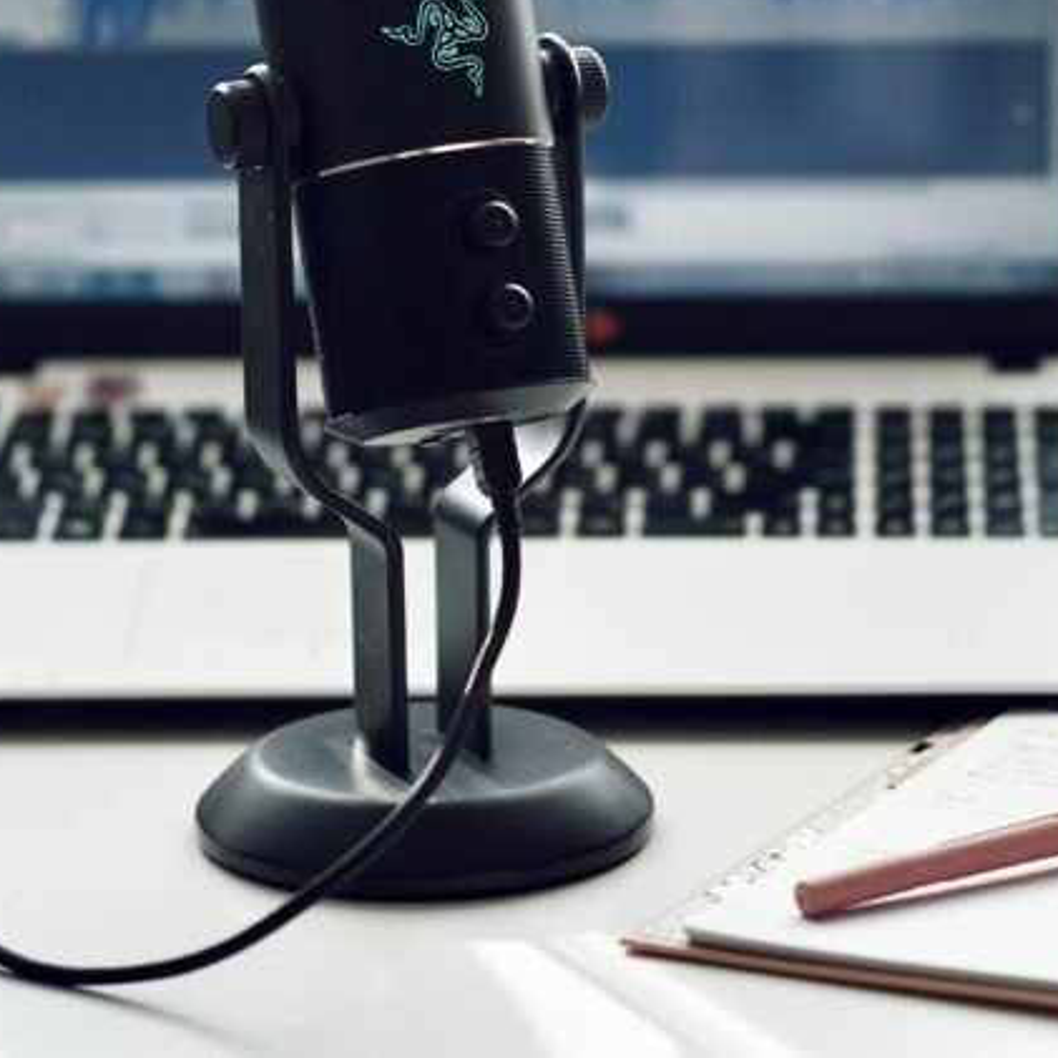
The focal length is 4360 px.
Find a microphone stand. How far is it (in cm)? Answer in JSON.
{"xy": [378, 745], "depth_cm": 109.6}
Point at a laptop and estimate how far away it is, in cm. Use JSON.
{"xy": [735, 192], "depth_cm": 137.1}
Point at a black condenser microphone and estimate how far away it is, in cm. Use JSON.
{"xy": [403, 61], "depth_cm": 104.6}
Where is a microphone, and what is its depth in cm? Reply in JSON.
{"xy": [405, 287], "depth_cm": 104.4}
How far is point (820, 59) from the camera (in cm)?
136.6
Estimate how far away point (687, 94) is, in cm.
136.8
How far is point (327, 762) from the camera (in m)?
1.101
